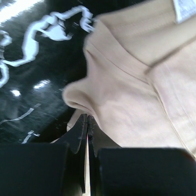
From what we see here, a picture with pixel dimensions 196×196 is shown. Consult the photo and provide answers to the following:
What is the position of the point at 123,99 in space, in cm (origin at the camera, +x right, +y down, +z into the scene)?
(2.9, 0.2, 18.4)

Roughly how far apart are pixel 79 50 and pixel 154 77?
0.085m

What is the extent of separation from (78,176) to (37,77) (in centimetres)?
11.9

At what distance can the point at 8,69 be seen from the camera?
5.71 inches

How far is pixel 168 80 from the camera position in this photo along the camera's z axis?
180 millimetres

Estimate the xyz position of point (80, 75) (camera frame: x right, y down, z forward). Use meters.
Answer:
(-0.018, -0.023, 0.162)

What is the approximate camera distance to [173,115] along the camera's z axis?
0.677 ft

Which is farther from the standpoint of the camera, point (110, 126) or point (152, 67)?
point (110, 126)

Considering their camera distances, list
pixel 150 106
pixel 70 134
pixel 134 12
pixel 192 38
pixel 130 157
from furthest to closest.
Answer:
pixel 150 106, pixel 192 38, pixel 134 12, pixel 70 134, pixel 130 157

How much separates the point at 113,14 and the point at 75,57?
0.166 feet

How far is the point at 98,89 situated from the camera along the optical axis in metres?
0.171

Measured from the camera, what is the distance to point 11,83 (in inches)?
5.98

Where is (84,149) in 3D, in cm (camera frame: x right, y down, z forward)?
(-0.7, 2.5, 7.8)

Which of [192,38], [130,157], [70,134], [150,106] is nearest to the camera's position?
[130,157]

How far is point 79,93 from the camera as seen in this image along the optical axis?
167 millimetres

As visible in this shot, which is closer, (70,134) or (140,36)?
(70,134)

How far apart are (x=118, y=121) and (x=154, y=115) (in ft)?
0.153

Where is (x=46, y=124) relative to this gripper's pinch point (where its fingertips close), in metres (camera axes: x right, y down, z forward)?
(-0.051, 0.011, 0.034)

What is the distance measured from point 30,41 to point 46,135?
11.0cm

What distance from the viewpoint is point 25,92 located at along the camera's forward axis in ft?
0.523

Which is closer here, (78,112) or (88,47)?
(88,47)

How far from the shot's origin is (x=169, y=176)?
1.24 inches

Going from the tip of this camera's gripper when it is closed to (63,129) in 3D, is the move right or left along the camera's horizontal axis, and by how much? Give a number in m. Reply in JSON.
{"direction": "left", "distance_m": 0.033}

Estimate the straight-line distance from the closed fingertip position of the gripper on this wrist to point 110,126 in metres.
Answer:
0.060

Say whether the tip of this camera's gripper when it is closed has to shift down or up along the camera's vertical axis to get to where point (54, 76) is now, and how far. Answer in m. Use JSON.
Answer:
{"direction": "up", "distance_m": 0.042}

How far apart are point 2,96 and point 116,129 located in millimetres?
136

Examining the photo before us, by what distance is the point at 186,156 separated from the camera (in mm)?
35
